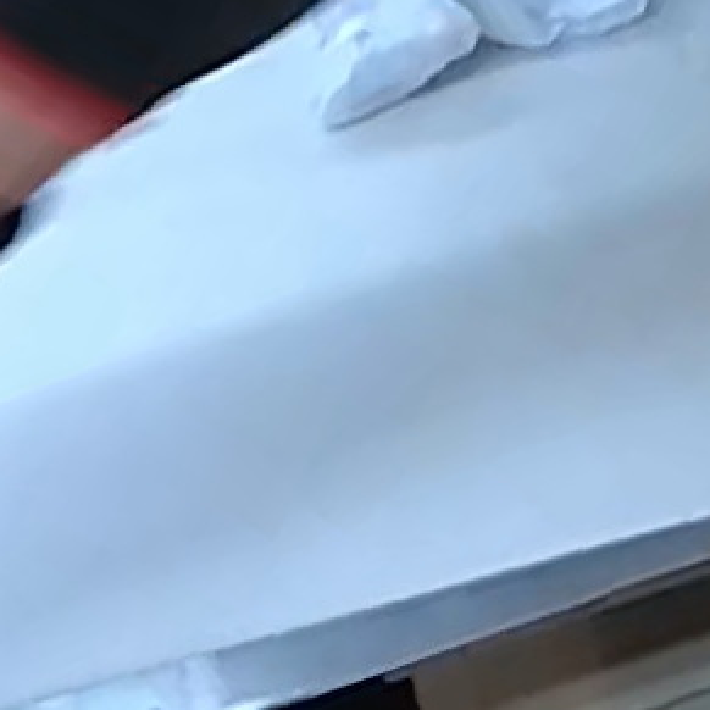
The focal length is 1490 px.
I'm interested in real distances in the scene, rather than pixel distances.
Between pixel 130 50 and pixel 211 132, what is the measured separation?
0.461m

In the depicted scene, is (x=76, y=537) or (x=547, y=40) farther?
(x=547, y=40)

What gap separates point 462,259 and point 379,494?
114 mm

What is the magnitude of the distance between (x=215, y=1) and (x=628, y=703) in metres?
1.188

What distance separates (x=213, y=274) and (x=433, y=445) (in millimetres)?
126

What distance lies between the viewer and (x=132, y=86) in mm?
243

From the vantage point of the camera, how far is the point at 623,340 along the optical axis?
680 mm

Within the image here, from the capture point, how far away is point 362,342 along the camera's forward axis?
690 mm

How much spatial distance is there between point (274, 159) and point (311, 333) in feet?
0.274

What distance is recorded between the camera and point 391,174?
27.58 inches

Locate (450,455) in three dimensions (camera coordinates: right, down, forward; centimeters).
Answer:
(4.2, 4.4, 67.6)

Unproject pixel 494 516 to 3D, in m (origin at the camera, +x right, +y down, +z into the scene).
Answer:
(0.060, 0.070, 0.667)

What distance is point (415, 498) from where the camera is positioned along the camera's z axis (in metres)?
0.671

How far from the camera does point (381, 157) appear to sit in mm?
700

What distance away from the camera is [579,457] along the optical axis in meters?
0.672

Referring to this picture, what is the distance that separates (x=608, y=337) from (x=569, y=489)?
70 mm

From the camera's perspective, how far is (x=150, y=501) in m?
0.664

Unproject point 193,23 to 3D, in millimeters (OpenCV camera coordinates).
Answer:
(-26, -54, 238)

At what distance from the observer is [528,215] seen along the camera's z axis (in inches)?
27.34
